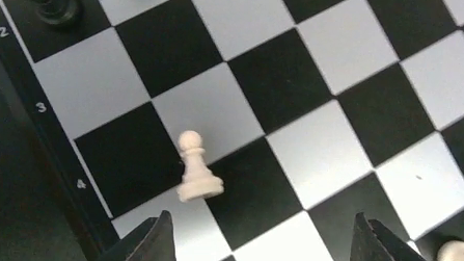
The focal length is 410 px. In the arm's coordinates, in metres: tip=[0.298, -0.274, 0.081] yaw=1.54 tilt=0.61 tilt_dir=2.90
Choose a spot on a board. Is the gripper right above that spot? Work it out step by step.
Board: pixel (379, 55)
Where the gripper would land: (243, 209)
Gap right in the image ≈ 0.054 m
Gap up in the image ≈ 0.061 m
Image right, in the arm's axes = (cos(yaw), sin(yaw)) = (cos(1.54), sin(1.54)) = (0.031, 1.000)
Image up, in the arm's axes = (-sin(yaw), cos(yaw)) = (-1.000, 0.031)
Move = gap right × image right + gap up × image up = 0.054 × (0.031, 1.000) + 0.061 × (-1.000, 0.031) = (-0.059, 0.056) m
Target = tip + move = (0.298, -0.274) + (-0.059, 0.056) = (0.239, -0.218) m
Distance to move = √((-0.059)² + 0.056²) = 0.081 m
Lined up (within 0.02 m)? 0.081 ≥ 0.02, so no
